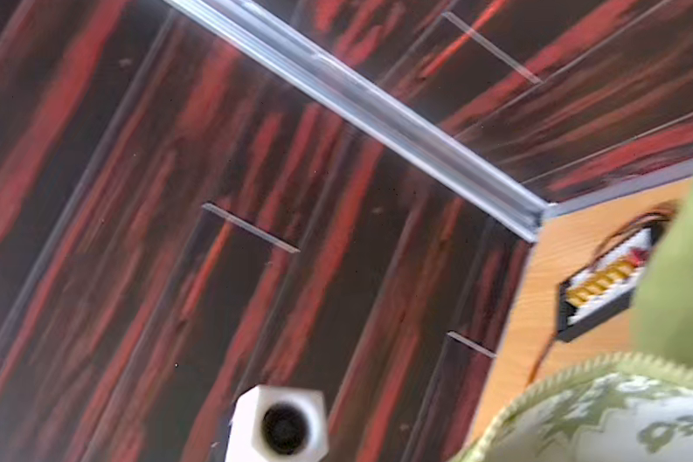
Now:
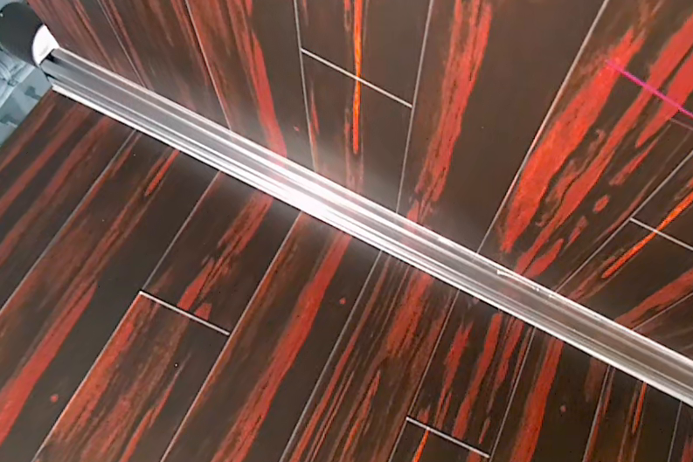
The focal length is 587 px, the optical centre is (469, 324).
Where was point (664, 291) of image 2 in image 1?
[480, 100]
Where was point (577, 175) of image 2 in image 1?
out of view
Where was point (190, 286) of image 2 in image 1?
out of view
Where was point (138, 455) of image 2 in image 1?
out of view
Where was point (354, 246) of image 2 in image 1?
out of view
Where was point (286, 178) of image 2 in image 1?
out of view
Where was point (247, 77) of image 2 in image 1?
out of view
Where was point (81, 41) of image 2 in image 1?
out of view
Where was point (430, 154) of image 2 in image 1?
out of view
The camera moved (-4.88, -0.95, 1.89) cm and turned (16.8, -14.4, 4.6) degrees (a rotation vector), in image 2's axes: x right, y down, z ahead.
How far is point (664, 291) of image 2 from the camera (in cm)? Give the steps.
Same point in image 1: (480, 100)
Lens distortion: small, but non-square pixels can throw off triangulation
Depth ≈ 65.0 cm
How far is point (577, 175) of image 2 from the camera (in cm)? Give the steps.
Same point in image 1: out of view, so can't triangulate
Depth ≈ 53.0 cm
